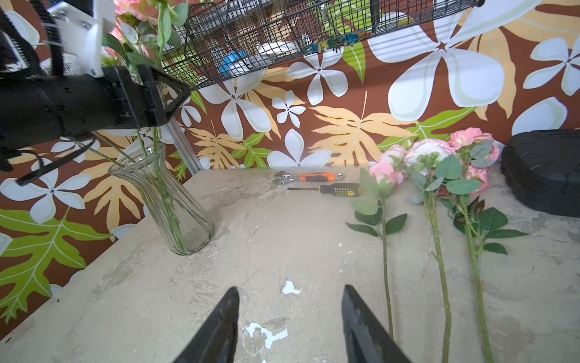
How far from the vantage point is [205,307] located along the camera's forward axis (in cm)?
34.2

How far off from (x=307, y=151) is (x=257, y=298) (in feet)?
1.312

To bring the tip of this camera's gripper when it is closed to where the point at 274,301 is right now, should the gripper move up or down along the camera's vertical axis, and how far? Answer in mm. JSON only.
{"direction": "down", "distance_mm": 123}

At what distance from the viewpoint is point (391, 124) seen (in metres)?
0.477

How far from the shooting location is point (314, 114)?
53.9 cm

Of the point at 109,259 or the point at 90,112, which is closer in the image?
the point at 90,112

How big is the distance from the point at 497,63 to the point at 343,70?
26.4 centimetres

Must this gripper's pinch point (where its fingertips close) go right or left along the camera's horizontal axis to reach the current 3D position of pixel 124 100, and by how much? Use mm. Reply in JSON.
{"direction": "left", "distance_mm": 194}

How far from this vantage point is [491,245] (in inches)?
10.75

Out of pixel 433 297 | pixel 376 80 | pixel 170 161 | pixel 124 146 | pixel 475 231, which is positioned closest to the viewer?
pixel 433 297

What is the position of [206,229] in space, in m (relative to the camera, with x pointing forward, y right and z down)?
(0.461, -0.187, 0.103)

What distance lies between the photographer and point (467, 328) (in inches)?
9.02

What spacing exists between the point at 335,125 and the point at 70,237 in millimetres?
761

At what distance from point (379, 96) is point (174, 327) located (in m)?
0.570

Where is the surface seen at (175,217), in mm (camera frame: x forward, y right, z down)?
(417, -232, 70)

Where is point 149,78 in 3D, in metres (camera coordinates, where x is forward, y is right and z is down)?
(0.247, -0.170, -0.116)

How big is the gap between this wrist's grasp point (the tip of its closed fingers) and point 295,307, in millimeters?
239

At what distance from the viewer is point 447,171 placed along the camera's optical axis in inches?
13.47

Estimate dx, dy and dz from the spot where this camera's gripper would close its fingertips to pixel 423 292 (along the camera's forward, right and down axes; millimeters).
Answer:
(173, 177, 87)

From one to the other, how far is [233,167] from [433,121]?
638 millimetres

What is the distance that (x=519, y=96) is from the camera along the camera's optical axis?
364mm

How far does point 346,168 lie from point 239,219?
30.5 cm

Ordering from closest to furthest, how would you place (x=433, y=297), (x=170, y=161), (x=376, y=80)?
1. (x=433, y=297)
2. (x=376, y=80)
3. (x=170, y=161)

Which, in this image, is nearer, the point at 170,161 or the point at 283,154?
the point at 283,154

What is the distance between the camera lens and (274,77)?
52.5 cm

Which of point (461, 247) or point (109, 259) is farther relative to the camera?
point (109, 259)

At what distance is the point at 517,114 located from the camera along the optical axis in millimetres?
378
